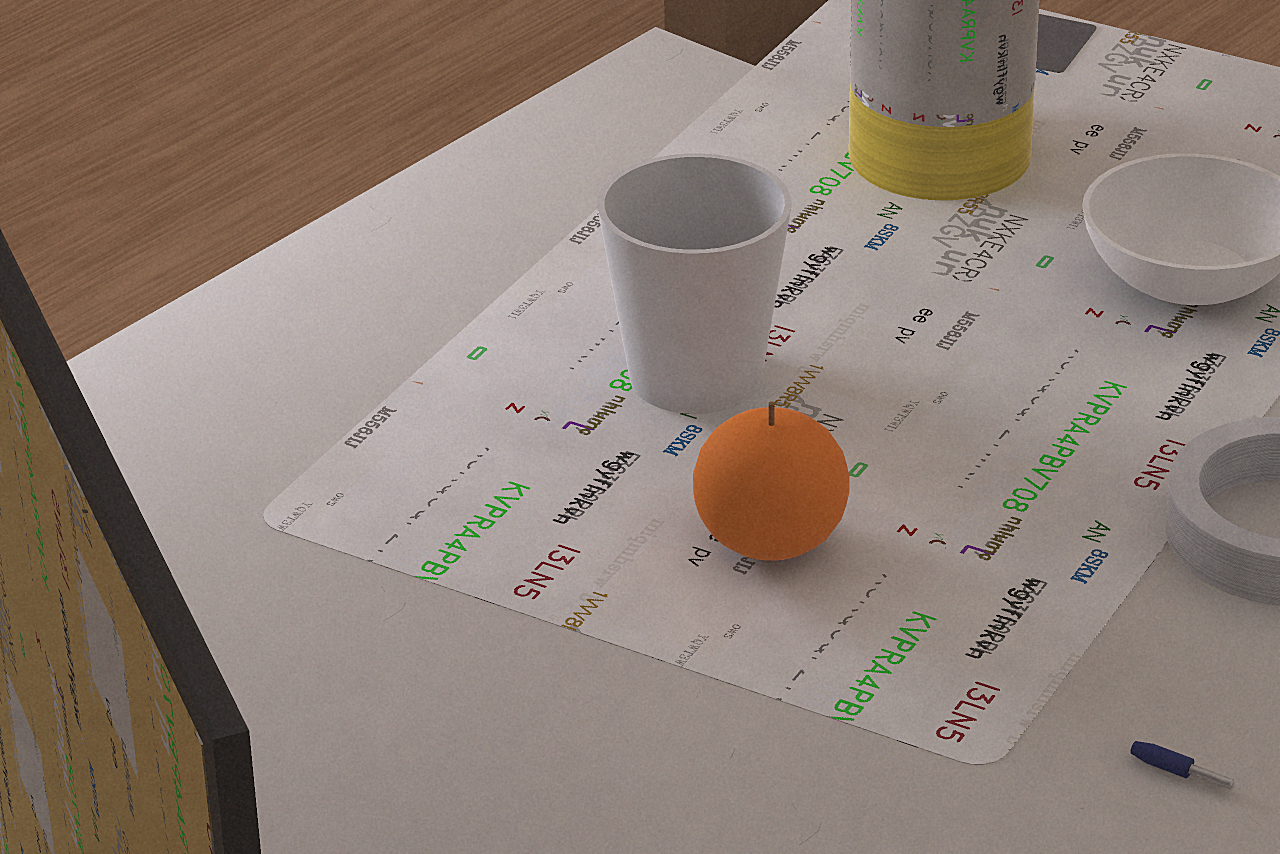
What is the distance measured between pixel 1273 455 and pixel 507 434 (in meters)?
0.326

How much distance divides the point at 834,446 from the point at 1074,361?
181mm

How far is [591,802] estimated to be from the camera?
1.381 m

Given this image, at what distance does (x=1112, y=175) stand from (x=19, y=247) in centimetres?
137.7

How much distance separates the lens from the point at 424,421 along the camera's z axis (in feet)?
5.223

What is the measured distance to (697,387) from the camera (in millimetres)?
1583

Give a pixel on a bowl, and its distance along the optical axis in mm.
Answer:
[1187,226], 1700 mm

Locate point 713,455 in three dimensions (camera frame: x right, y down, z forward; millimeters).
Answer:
(30, 12, 1481)

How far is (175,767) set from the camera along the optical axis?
2.663 feet

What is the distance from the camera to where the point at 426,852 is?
135.9 centimetres

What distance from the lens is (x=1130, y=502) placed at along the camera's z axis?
5.033ft

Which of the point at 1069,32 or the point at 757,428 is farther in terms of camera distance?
the point at 1069,32

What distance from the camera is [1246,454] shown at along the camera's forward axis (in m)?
1.535

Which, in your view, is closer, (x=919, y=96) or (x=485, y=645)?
(x=485, y=645)

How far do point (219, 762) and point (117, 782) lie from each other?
0.457 ft

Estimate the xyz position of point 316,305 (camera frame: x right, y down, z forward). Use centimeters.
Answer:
(-14.7, -5.5, 167.2)

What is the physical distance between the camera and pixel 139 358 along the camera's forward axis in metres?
1.638

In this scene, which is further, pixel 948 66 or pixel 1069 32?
pixel 1069 32

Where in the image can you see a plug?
(1176, 763)
